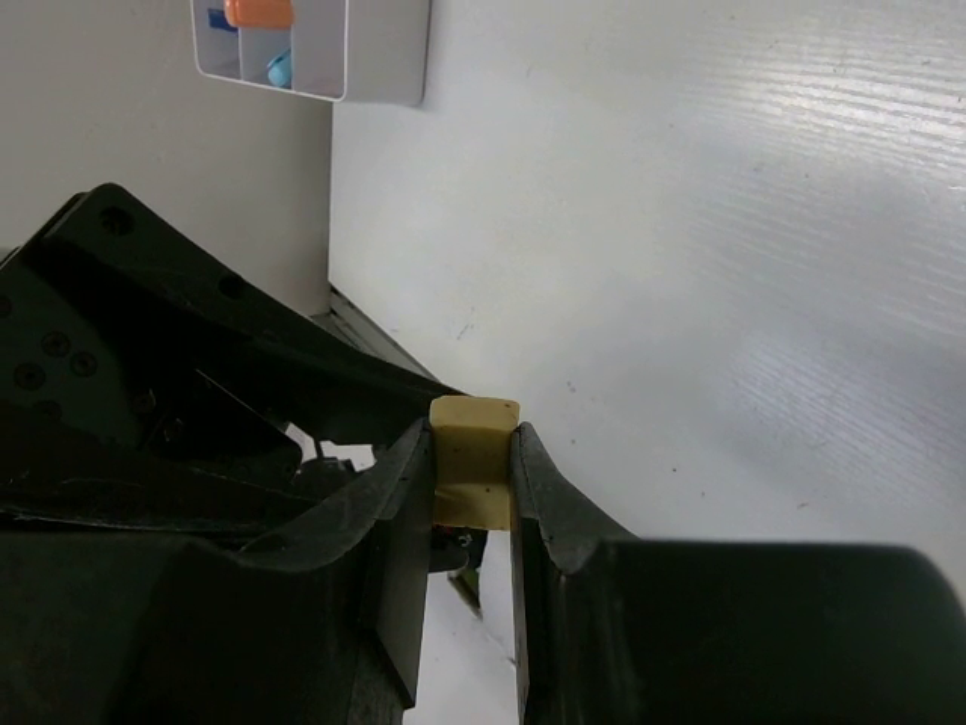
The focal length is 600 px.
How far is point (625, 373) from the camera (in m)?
0.37
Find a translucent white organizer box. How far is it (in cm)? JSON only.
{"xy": [356, 49], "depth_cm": 43.0}
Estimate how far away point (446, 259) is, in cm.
50.3
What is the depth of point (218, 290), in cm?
16.1
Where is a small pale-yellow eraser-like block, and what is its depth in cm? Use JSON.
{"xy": [474, 429], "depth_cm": 13.6}
